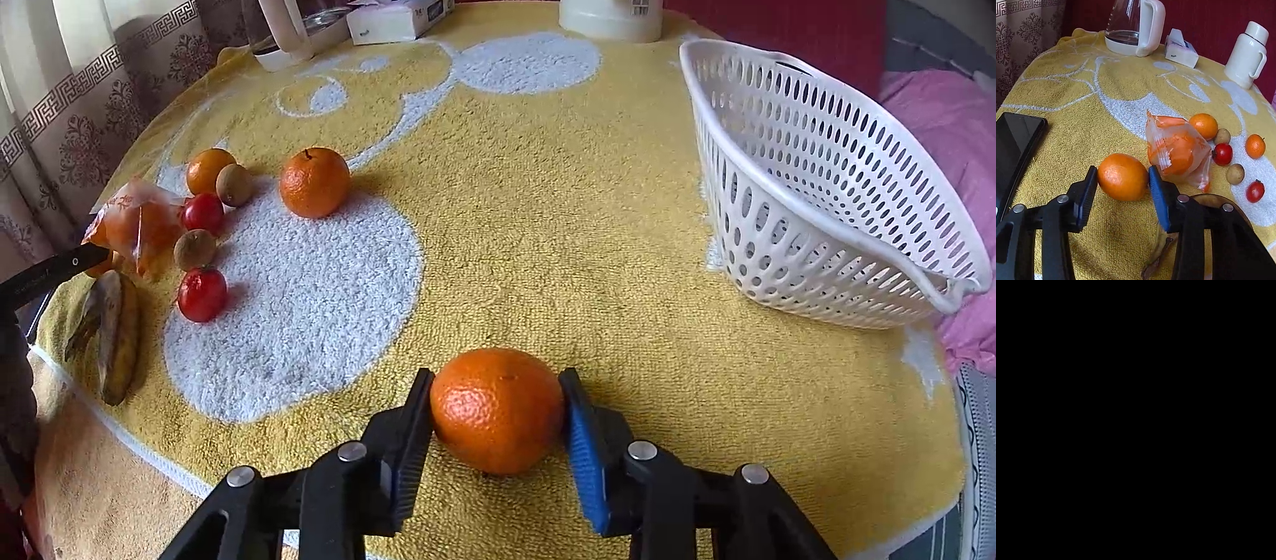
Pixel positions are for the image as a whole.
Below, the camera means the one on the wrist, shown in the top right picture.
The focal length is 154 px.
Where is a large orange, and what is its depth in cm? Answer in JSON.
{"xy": [1123, 177], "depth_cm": 10.4}
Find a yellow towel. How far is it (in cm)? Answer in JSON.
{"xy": [1084, 85], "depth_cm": 23.4}
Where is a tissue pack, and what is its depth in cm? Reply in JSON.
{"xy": [1181, 50], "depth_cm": 35.9}
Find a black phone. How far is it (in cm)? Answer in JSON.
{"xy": [997, 172], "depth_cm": 10.6}
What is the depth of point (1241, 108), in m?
0.285
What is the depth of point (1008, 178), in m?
0.106
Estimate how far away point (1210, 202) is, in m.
0.106
